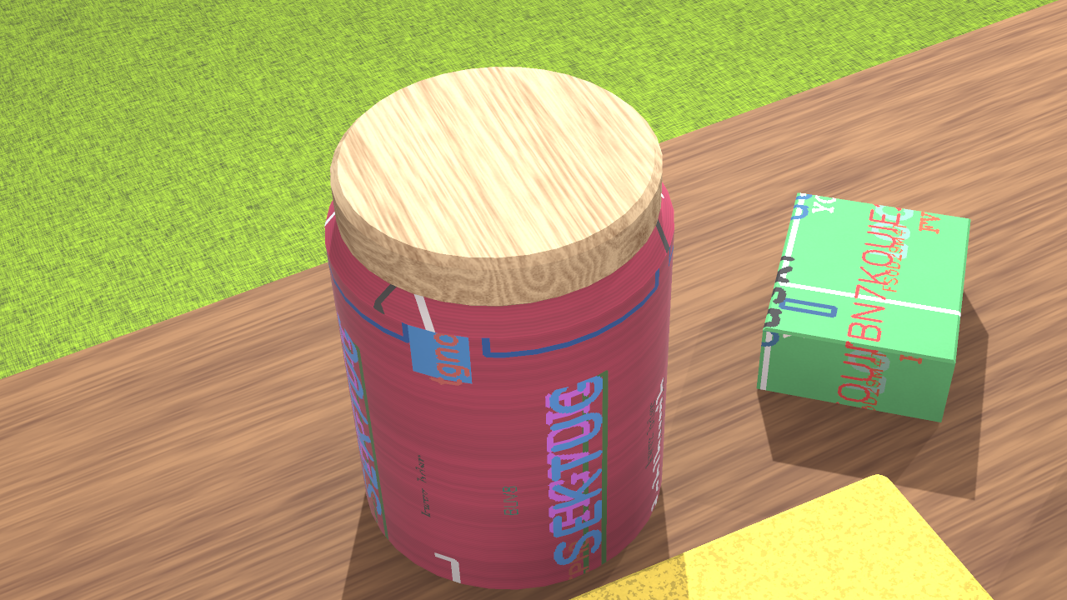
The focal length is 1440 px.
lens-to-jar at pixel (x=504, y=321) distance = 13.2 in
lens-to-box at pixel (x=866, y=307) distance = 17.8 in
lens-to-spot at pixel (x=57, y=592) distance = 16.2 in
